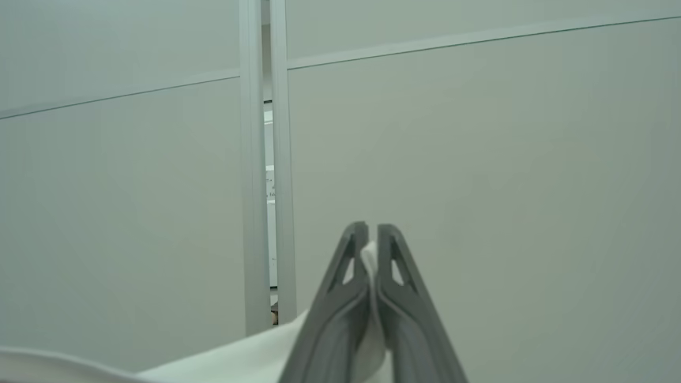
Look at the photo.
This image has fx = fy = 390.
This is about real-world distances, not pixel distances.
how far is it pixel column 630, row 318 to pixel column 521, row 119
About 31.6cm
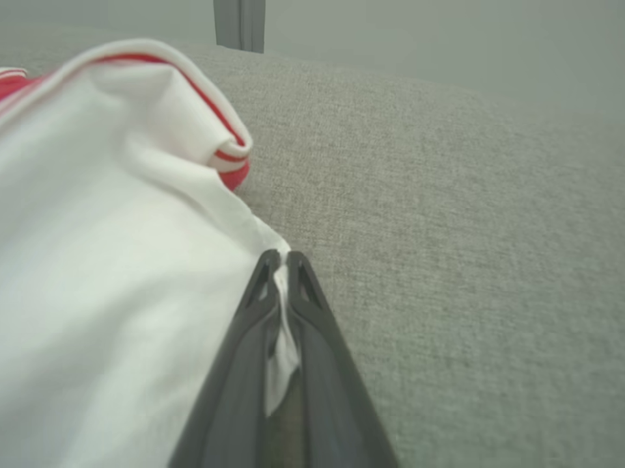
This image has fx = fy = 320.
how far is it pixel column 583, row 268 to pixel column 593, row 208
About 4.0cm
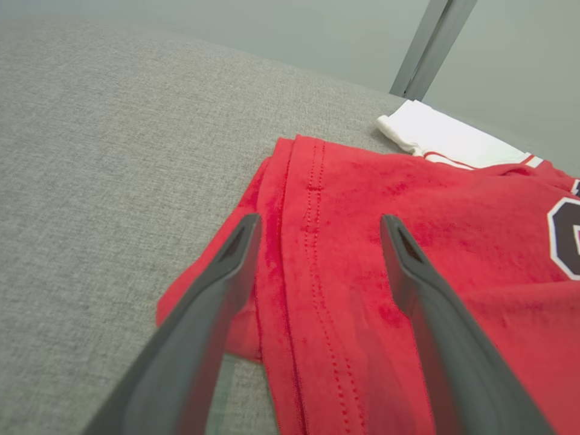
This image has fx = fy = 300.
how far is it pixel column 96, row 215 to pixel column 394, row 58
About 59.0cm
